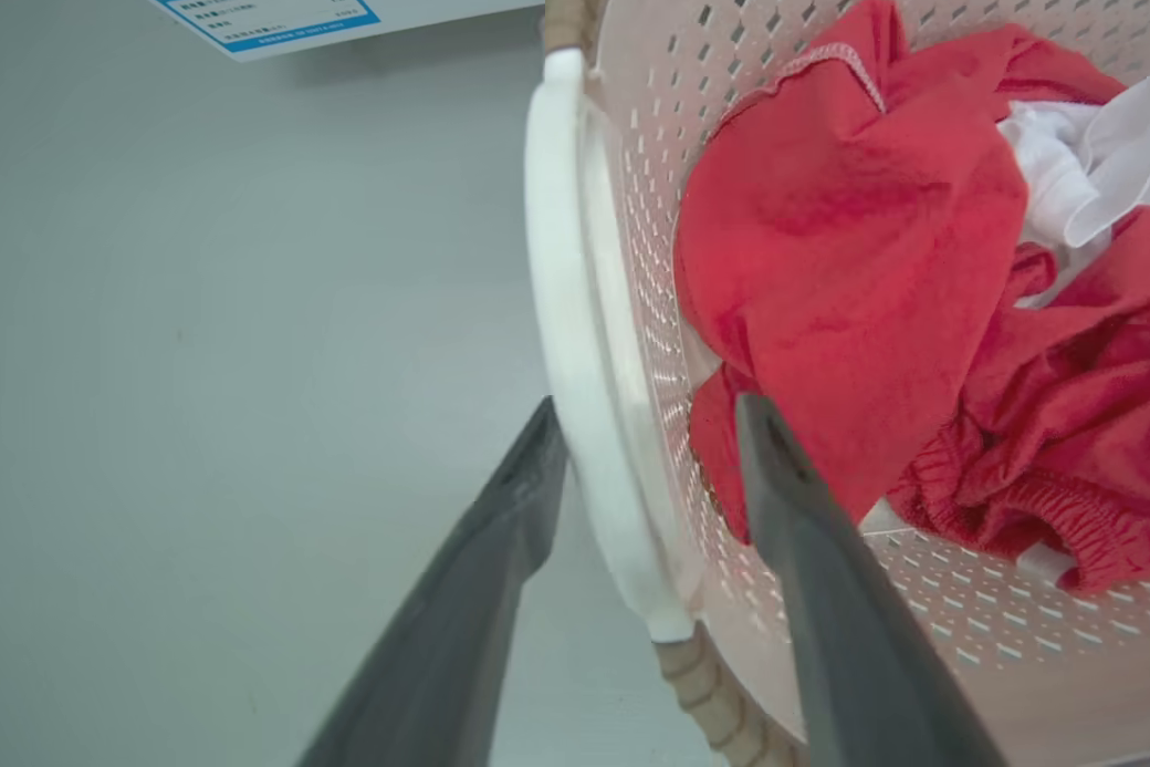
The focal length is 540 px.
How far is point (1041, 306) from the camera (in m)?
0.178
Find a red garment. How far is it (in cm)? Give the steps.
Position in the image: (855, 204)
Edges: (689, 181), (981, 334)
Size in the image = √((981 − 689)² + (334 − 181)²) = 330 px
True size ≈ 11.0 cm
Distance from the camera = focal length × true size / size in the image = 540 × 11.0 / 330 = 18.0 cm
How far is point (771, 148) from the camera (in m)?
0.178
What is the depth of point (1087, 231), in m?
0.169
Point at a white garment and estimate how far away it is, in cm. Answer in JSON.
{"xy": [1116, 156], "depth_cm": 17.9}
